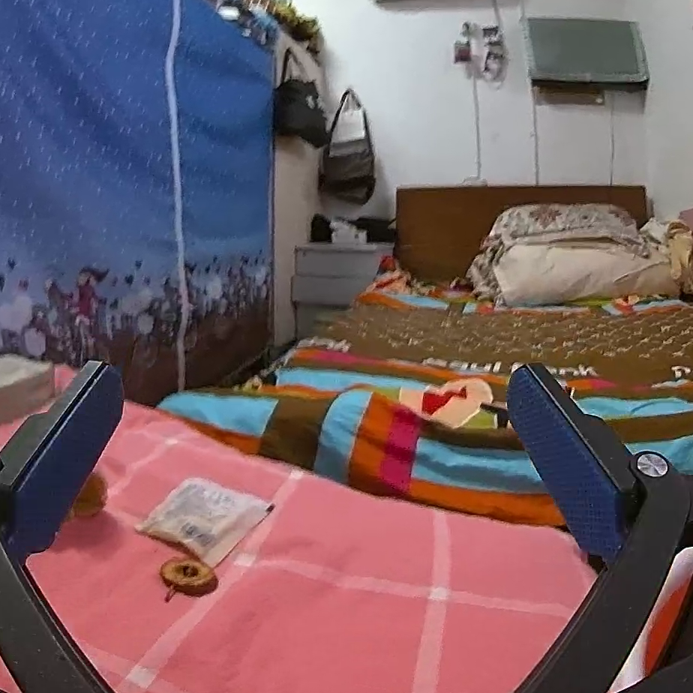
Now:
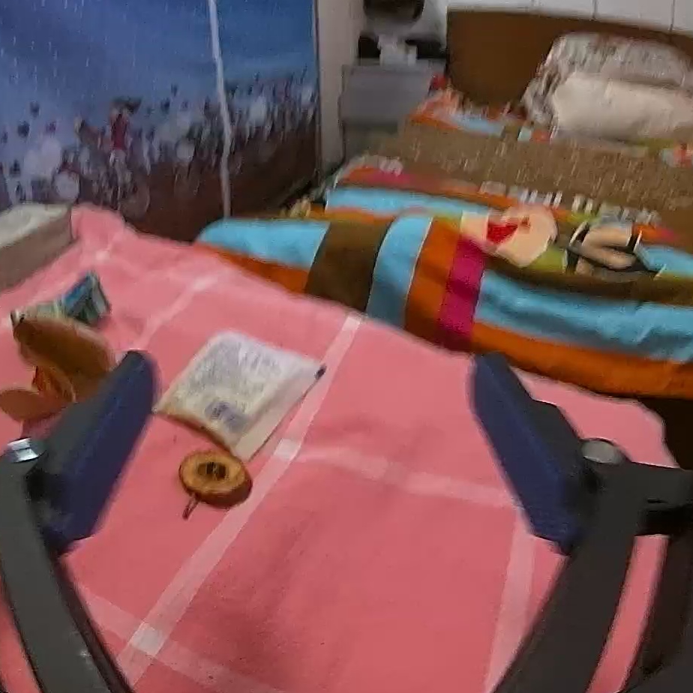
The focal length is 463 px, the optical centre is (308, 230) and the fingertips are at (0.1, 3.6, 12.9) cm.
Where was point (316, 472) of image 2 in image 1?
[267, 574]
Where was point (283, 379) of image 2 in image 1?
[241, 511]
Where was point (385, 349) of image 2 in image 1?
[323, 493]
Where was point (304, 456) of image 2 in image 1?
[258, 564]
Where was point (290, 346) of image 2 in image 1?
[246, 489]
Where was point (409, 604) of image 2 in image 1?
[341, 660]
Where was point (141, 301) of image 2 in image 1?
[121, 451]
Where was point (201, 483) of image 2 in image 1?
[179, 578]
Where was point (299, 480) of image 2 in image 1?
[255, 579]
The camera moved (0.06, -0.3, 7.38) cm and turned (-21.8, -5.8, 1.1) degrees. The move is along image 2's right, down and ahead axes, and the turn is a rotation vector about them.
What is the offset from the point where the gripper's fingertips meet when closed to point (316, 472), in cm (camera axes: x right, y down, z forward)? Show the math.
In image 1: (267, 574)
Lens distortion: too large to triangulate
Estimated depth ≈ 16.6 cm
Right of the camera ≈ 0.3 cm
Down from the camera ≈ 9.6 cm
Offset = (right, down, depth) - fingertips = (0.3, 9.6, 16.6) - (0.1, 3.6, 12.9) = (0.2, 6.0, 3.7) cm
Would the fingertips close on that exact spot? no
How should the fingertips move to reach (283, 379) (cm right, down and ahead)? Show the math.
In image 1: (241, 511)
Lens distortion: too large to triangulate
Estimated depth ≈ 21.2 cm
Right of the camera ≈ -1.2 cm
Down from the camera ≈ 7.1 cm
Offset = (right, down, depth) - fingertips = (-1.2, 7.1, 21.2) - (0.1, 3.6, 12.9) = (-1.3, 3.5, 8.3) cm
Would the fingertips close on that exact spot? no
